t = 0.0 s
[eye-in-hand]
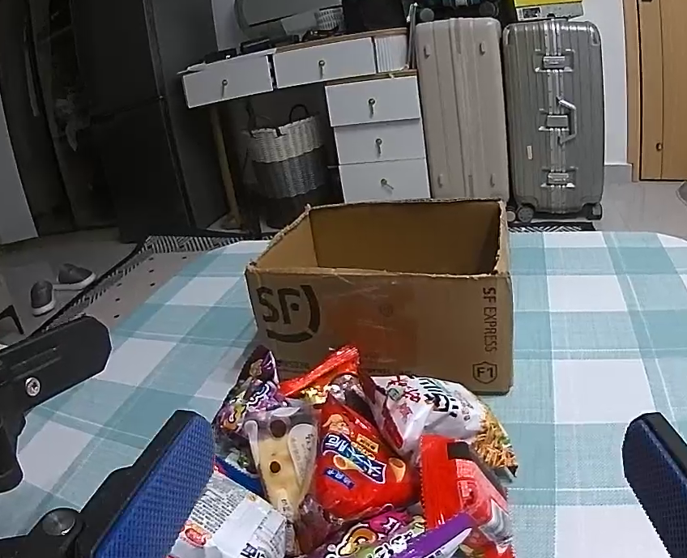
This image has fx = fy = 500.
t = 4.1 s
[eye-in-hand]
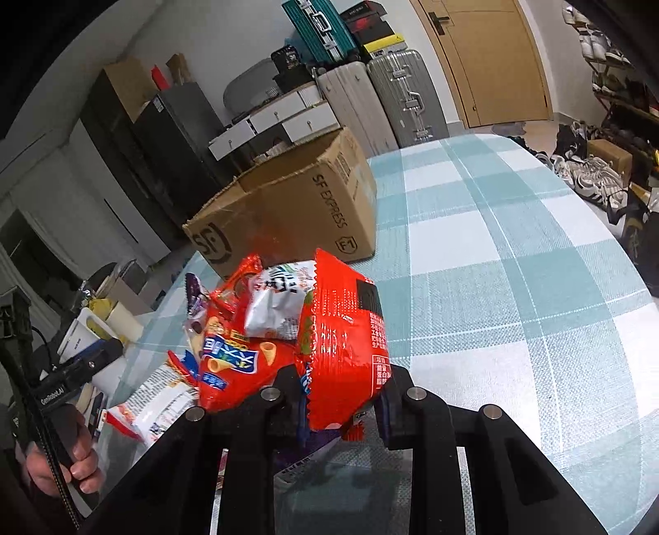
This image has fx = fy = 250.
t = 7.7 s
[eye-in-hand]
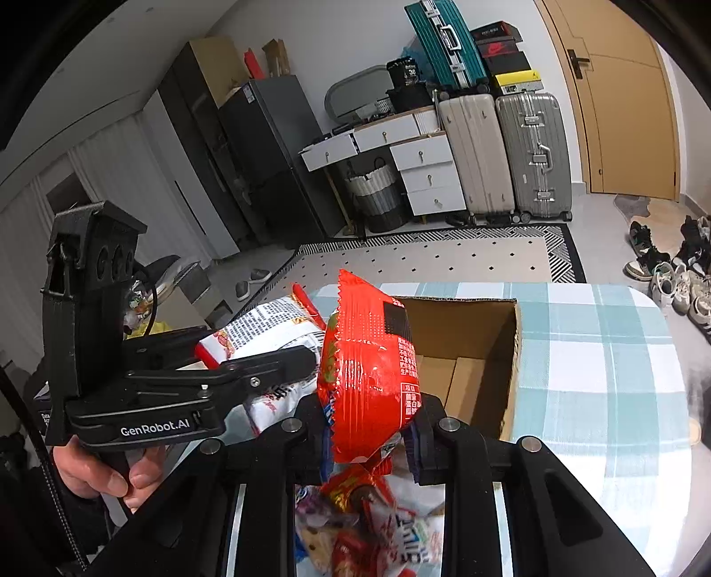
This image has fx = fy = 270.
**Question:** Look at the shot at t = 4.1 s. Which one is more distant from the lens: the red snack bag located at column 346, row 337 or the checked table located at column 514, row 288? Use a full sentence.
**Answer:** Between the red snack bag located at column 346, row 337 and the checked table located at column 514, row 288, the more distant from the lens is the checked table.

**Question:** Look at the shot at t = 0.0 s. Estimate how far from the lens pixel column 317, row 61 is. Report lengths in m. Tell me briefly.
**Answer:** Pixel column 317, row 61 is at a depth of 2.05 meters.

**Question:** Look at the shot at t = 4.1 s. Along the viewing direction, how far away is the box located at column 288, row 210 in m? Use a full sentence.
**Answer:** The box located at column 288, row 210 is at a depth of 0.23 meters.

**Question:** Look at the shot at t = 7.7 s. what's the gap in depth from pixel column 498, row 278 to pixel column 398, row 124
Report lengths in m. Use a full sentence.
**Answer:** How much farther pixel column 398, row 124 is than pixel column 498, row 278 from the camera: 0.31 meters.

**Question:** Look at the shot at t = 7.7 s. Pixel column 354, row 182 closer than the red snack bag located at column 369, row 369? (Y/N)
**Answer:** N

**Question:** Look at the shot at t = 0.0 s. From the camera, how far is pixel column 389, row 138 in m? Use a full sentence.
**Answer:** From the lens, pixel column 389, row 138 is about 2.12 meters away.

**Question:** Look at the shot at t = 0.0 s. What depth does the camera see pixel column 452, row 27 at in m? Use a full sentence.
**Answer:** Pixel column 452, row 27 appears at a camera distance of 1.80 meters.

